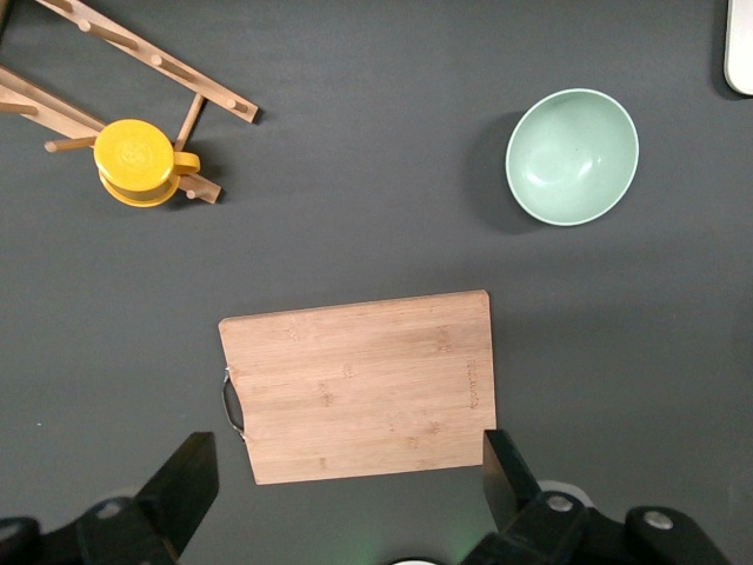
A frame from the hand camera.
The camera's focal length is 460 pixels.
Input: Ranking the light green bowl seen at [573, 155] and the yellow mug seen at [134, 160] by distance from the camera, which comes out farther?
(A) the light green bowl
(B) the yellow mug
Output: A
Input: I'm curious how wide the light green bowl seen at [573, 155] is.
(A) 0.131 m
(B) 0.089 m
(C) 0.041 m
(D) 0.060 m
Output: A
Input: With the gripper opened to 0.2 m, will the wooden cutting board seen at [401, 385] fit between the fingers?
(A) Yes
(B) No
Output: B
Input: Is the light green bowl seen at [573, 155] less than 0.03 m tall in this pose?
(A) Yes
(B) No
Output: B
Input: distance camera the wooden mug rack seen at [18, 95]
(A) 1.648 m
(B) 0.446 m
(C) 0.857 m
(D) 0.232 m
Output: B
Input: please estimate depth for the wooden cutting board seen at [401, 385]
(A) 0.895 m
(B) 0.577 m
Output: B
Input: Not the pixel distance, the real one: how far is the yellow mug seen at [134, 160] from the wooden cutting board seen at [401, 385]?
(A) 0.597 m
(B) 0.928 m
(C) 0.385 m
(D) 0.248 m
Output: C
